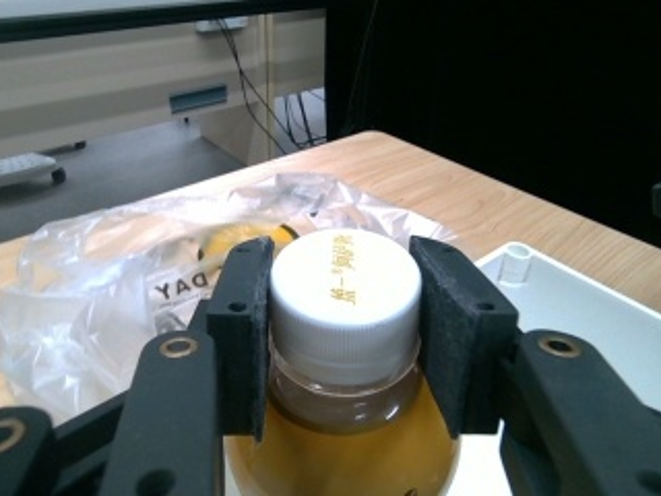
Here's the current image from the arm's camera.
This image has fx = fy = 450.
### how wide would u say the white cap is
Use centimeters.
2.8 cm

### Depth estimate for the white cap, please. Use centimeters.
9.1 cm

